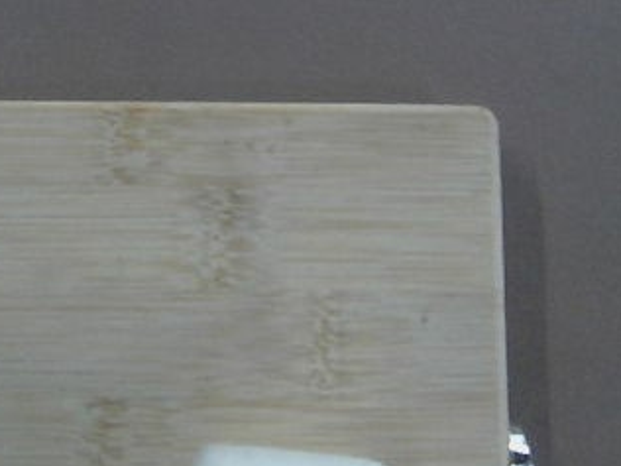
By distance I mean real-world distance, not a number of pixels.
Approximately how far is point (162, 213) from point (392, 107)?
4.7cm

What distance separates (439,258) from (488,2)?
57 mm

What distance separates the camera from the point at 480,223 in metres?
0.170

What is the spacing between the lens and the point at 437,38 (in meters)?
0.188

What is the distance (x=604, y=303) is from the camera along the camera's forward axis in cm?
18.8

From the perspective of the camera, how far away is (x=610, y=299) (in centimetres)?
18.8

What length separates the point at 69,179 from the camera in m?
0.164

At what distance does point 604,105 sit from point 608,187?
1.7cm

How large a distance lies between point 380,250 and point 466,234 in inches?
0.63

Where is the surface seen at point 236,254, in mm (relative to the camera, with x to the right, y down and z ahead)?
(-13, 4, 166)

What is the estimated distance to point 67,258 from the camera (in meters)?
0.163

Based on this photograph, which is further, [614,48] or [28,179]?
[614,48]

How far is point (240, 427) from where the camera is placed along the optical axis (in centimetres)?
16.4

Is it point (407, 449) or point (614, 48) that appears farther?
point (614, 48)

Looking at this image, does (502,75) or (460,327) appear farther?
(502,75)

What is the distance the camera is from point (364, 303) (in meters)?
0.167

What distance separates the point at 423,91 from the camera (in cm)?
18.7

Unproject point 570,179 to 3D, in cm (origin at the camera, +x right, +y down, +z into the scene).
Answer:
(5.2, -1.1, 18.9)

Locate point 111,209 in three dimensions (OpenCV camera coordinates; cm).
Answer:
(-3.6, -0.4, 16.4)

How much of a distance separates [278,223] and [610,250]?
2.71 inches
